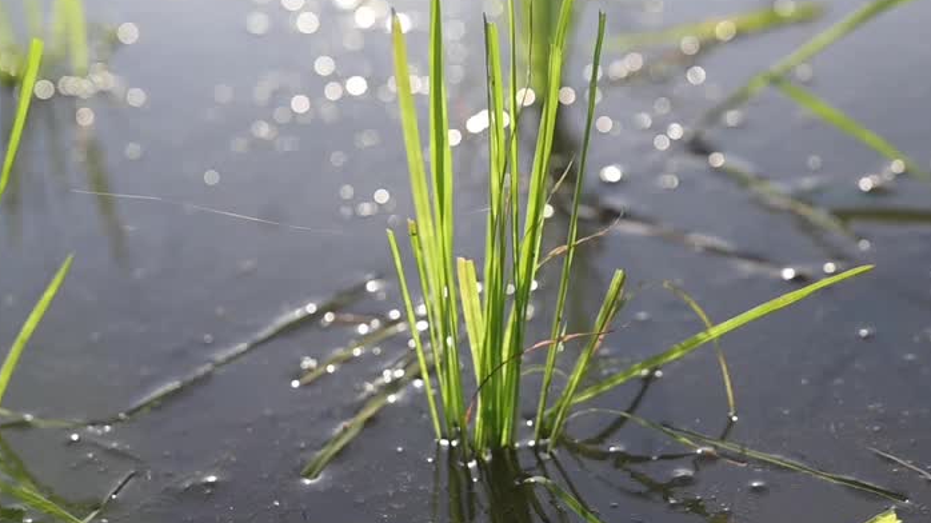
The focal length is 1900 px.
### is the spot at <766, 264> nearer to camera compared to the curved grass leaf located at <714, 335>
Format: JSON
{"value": false}

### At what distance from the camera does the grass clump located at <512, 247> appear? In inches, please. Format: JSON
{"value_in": 27.5}

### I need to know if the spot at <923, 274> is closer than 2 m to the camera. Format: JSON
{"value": true}

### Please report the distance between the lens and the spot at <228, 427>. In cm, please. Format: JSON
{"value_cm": 70.7}

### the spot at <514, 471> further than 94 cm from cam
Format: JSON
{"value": false}

